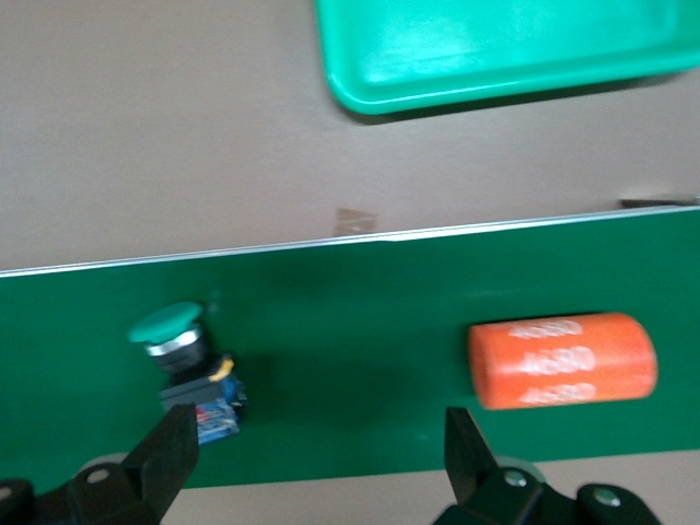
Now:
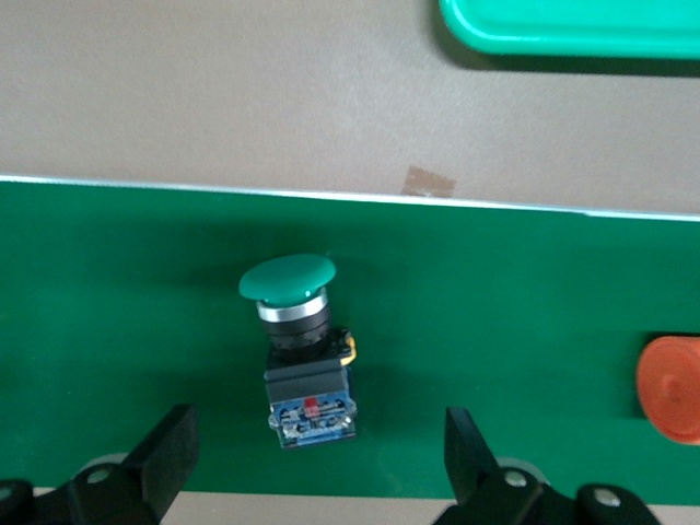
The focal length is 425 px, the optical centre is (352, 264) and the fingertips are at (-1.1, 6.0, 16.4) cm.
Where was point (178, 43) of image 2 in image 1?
[140, 146]
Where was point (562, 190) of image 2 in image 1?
[469, 207]
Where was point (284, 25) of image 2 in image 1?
[221, 118]
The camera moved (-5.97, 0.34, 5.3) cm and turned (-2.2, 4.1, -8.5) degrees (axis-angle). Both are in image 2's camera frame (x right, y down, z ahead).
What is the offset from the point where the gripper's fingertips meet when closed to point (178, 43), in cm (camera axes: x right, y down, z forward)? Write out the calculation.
Same point in image 1: (140, 146)
Lens distortion: small
Corrected for the turn = (140, 146) rotated by (2.2, -4.1, 8.5) degrees = (120, 89)
Disparity in x = 120 − 178 = -58 px
Pixels from centre = 120 − 352 = -232 px
Depth = (focal length × move right − pixels from centre × move ahead) / disparity = (425 × (-5.97) − (-232) × 5.3) / (-58) = (-2537.25 − (-1229.6)) / (-58) = -1307.65 / (-58) = 22.5 cm
Right of the camera ≈ -9.4 cm
Down from the camera ≈ -11.8 cm
Offset = (right, down, depth) − fingertips = (-9.4, -11.8, 22.5) − (-1.1, 6.0, 16.4) = (-8.3, -17.8, 6.1) cm
Between the fingers? no
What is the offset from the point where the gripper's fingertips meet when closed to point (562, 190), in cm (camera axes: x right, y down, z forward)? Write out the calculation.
Same point in image 1: (469, 207)
Lens distortion: small
Corrected for the turn = (469, 207) rotated by (2.2, -4.1, 8.5) degrees = (446, 207)
Disparity in x = 446 − 562 = -116 px
Pixels from centre = 446 − 352 = 94 px
Depth = (focal length × move right − pixels from centre × move ahead) / disparity = (425 × (-5.97) − 94 × 5.3) / (-116) = (-2537.25 − 498.2) / (-116) = -3035.45 / (-116) = 26.2 cm
Right of the camera ≈ 13.1 cm
Down from the camera ≈ -4.6 cm
Offset = (right, down, depth) − fingertips = (13.1, -4.6, 26.2) − (-1.1, 6.0, 16.4) = (14.2, -10.6, 9.8) cm
Between the fingers? no
